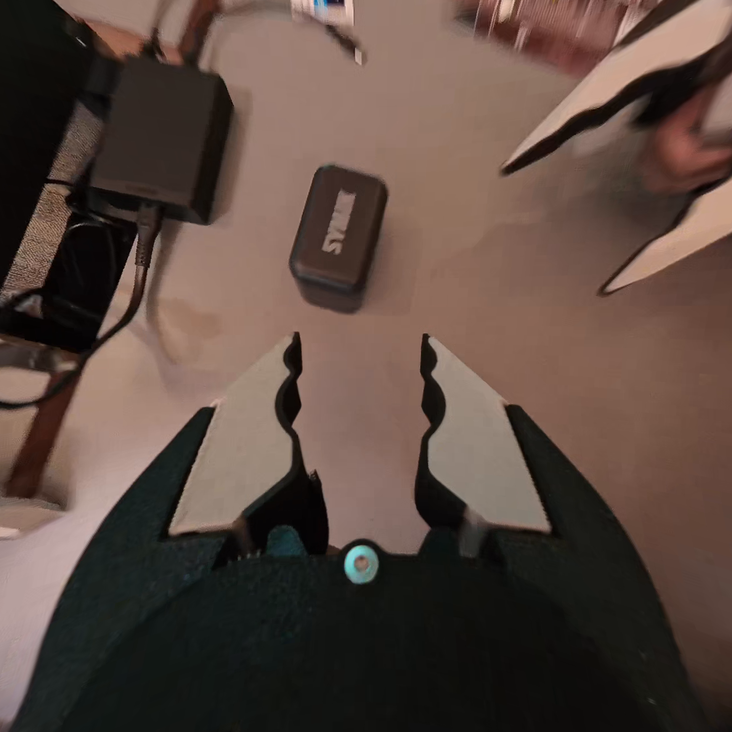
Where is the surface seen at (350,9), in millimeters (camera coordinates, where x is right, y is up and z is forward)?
(-13, 296, 255)

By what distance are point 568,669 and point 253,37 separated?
0.389 metres

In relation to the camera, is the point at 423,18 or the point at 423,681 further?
the point at 423,18

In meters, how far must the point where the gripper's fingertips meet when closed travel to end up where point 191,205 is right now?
0.164

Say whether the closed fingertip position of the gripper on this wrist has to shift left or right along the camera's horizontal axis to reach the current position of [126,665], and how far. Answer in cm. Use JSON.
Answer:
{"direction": "left", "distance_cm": 3.2}

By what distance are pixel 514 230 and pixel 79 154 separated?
366mm

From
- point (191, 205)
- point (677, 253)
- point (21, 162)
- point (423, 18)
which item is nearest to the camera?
point (677, 253)

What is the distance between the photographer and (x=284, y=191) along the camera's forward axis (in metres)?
0.243

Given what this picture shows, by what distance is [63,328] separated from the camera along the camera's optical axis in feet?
0.779

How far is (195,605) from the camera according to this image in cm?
4.7

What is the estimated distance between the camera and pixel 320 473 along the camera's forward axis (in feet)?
0.749

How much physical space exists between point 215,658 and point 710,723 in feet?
1.344

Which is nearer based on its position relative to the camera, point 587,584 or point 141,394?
point 587,584

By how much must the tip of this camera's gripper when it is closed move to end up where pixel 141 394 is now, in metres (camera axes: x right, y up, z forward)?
(-0.163, -0.035, 0.071)

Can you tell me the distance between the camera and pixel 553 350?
0.249m

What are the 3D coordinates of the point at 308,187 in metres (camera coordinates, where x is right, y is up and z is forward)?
(-0.046, 0.142, 0.244)

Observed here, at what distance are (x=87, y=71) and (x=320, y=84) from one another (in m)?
0.196

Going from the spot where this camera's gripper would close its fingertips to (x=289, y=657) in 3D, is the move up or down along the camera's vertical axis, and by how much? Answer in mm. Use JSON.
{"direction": "down", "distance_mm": 54}

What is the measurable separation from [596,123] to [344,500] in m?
0.281

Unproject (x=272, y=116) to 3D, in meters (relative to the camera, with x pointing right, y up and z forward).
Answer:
(-0.075, 0.200, 0.246)

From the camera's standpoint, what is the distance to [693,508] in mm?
246

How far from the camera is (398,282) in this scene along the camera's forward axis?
0.244 metres

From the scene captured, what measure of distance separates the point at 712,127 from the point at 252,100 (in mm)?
302

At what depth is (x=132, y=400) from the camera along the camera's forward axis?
0.222 metres

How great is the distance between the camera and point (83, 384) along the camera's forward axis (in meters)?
0.221

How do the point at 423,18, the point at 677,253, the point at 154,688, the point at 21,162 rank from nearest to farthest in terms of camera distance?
the point at 154,688 < the point at 677,253 < the point at 21,162 < the point at 423,18

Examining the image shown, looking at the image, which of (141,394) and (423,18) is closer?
(141,394)
